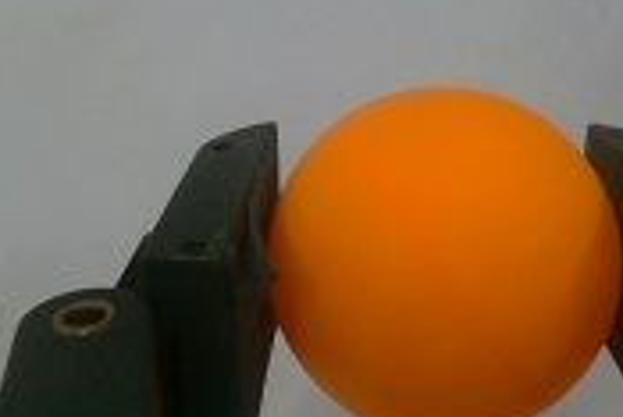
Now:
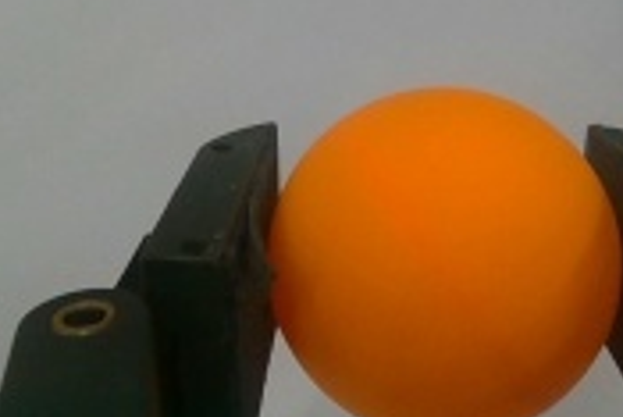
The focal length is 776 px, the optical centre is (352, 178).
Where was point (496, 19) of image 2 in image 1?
[404, 20]
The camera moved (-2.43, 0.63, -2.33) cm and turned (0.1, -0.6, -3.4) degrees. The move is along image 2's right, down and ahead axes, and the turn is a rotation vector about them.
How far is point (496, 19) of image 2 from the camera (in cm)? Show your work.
Same point in image 1: (404, 20)
Lens distortion: small
With the camera's turn undone = (404, 20) rotated by (-0.1, 0.6, 3.4) degrees = (421, 25)
Disparity in x = 421 - 496 = -75 px
Pixels from centre = 421 - 352 = 69 px
Depth = (focal length * move right - pixels from centre * move ahead) / disparity = (776 * (-2.43) - 69 * (-2.33)) / (-75) = (-1885.68 - (-160.77)) / (-75) = -1724.91 / (-75) = 23.0 cm
